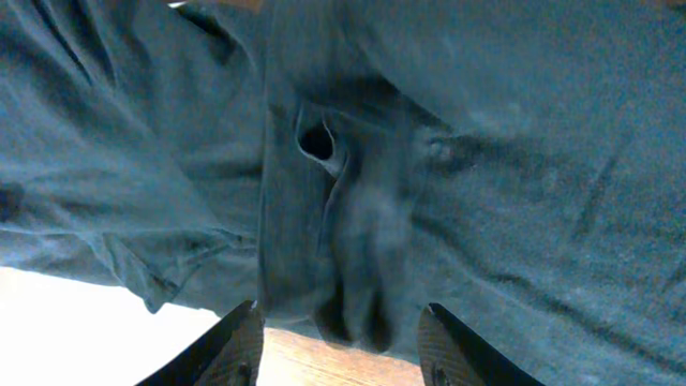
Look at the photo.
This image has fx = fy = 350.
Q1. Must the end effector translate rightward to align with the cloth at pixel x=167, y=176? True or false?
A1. False.

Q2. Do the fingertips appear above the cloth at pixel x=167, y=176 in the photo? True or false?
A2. False.

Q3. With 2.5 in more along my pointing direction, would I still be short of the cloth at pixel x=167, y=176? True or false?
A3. True.

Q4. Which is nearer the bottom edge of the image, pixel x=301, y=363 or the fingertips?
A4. Pixel x=301, y=363.

